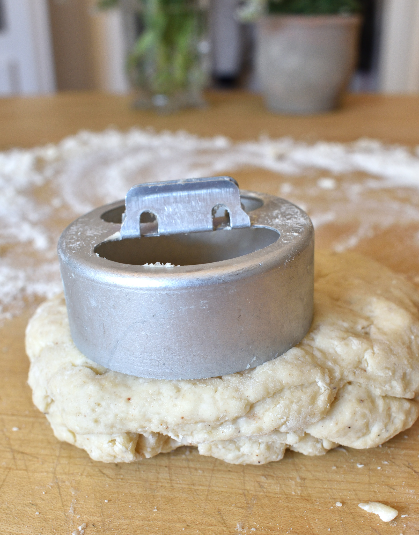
I need the width of the metal biscuit cutter @ 189,279. (Unit: inches) Roughly is fine. Reply in plain English. -> Around 3 in across.
Work out how far the metal biscuit cutter @ 189,279 is from the camera's viewpoint. (Unit: inches) Roughly is fine. Reply in plain English. -> It's roughly 8 in from the lens.
